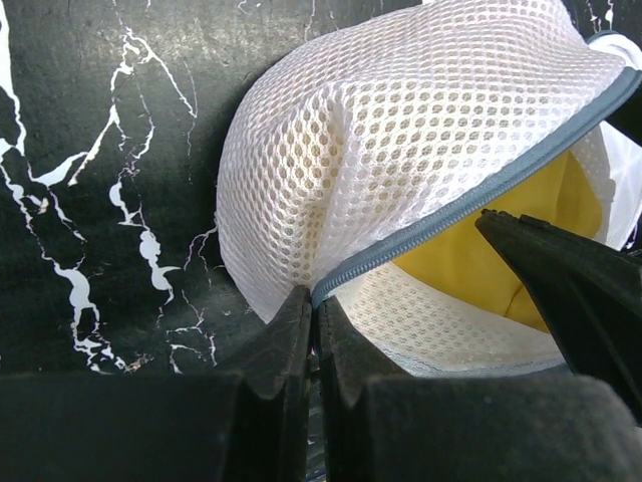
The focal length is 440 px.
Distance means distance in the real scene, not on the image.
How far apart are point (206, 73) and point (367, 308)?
0.395 feet

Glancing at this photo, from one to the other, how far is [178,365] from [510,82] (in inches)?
7.25

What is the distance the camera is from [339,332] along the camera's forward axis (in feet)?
0.331

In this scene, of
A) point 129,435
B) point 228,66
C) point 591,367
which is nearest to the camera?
point 129,435

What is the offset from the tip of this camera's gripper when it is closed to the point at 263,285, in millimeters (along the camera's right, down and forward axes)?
(-18, -4, 1)

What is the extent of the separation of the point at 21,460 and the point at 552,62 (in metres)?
0.147

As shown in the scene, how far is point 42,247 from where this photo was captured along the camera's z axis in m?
0.175

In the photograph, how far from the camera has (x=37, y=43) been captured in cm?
16.0

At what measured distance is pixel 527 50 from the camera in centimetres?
12.8

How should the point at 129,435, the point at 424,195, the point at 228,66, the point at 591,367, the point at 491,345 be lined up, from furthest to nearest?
the point at 228,66
the point at 491,345
the point at 591,367
the point at 424,195
the point at 129,435

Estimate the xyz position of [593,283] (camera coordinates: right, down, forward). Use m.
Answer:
(0.079, 0.012, 0.125)

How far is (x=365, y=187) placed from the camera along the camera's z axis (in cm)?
11.5

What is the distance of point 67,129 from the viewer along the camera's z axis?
170mm

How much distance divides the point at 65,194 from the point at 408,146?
0.462 ft

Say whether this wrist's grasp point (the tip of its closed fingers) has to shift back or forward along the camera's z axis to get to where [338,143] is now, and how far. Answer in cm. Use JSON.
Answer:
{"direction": "back", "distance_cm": 3.0}

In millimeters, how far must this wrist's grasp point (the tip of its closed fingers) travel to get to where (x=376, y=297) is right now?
29

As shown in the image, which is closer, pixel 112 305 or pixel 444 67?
pixel 444 67

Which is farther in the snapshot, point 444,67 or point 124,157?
point 124,157

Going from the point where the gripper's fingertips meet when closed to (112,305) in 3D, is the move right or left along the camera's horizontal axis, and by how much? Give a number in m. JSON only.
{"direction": "left", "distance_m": 0.090}

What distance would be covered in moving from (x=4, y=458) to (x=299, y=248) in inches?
4.15

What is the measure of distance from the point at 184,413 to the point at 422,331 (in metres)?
0.141

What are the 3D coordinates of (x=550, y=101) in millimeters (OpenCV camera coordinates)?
(62, -38, 117)

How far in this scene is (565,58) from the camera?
0.423 ft

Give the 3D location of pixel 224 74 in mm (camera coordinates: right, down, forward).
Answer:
(-42, -73, 190)

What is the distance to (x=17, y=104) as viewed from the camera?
0.530ft

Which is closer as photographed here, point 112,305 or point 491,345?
point 491,345

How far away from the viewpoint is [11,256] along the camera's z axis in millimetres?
171
